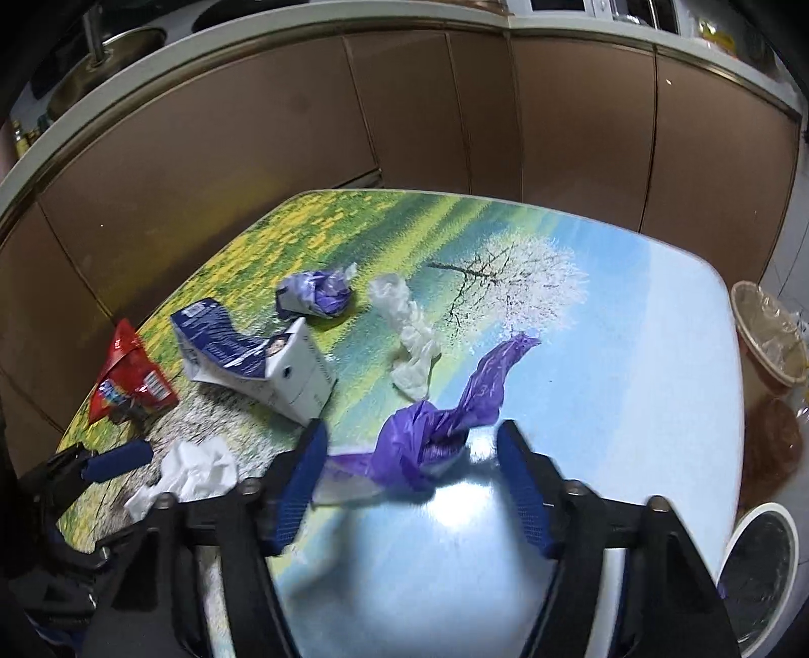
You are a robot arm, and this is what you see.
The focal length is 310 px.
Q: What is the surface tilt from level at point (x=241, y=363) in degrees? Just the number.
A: 17
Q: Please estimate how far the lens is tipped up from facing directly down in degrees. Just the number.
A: 45
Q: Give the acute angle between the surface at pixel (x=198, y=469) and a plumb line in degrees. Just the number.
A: 53
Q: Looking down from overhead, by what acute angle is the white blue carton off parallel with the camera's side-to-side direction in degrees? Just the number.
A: 27
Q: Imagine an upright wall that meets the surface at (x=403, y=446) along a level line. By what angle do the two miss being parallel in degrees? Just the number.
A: 66
